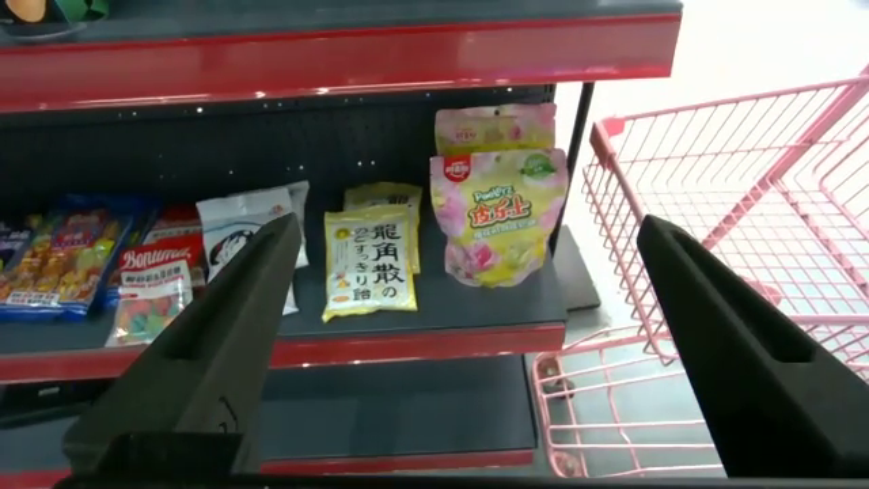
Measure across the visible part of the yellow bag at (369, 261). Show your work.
Actual size ≈ 11.6 cm
Endpoints: (327, 265), (407, 259)
Size in pixels = √((407 − 327)² + (265 − 259)²) = 80 px
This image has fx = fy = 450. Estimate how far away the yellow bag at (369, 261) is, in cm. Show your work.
Distance = focal length × actual size / size in pixels = 450 × 11.6 / 80 = 65.2 cm
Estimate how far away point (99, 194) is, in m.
0.764
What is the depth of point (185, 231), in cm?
71.3
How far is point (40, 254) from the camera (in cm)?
68.3
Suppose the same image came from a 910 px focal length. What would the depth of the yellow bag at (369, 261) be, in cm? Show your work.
Distance = focal length × actual size / size in pixels = 910 × 11.6 / 80 = 131.9 cm
